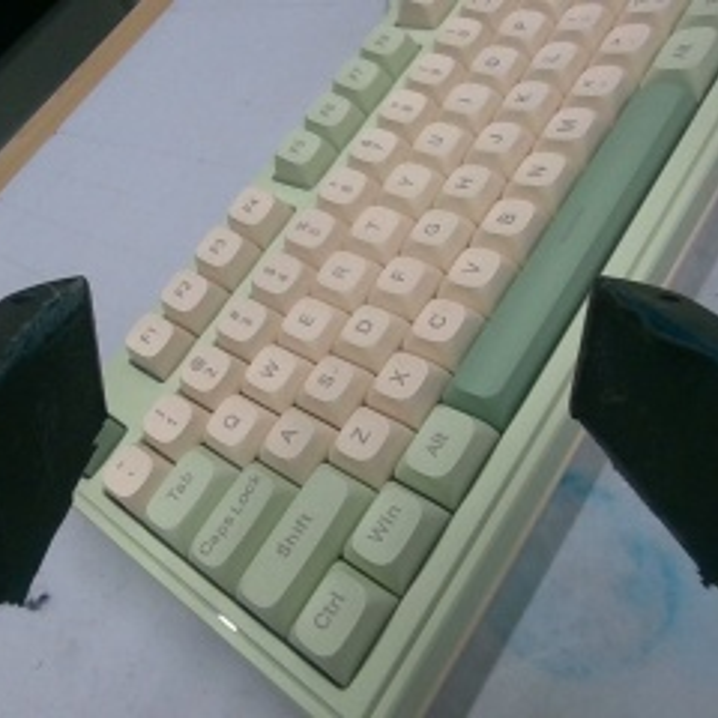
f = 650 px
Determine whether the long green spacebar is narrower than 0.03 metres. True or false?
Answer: True.
